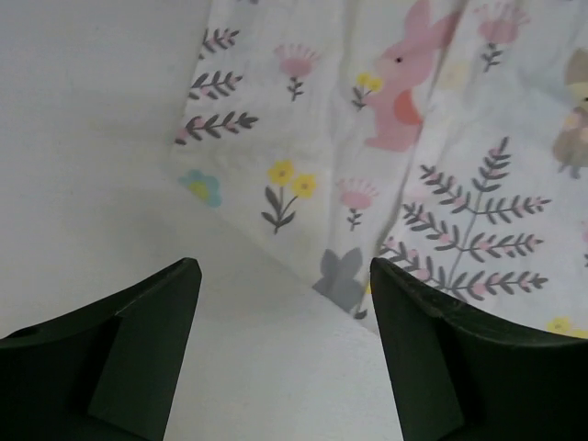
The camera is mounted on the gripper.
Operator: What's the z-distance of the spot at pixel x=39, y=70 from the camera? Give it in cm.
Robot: ~21.2 centimeters
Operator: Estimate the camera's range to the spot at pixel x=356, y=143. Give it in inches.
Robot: ~8.1 inches
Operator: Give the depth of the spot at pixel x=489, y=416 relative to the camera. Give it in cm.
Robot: ~6.4 centimeters
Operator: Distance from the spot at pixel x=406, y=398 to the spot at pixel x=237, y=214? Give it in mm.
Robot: ~150 millimeters
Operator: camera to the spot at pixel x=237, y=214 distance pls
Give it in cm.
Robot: ~22.4 centimeters
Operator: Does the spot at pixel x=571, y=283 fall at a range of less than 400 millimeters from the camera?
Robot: yes
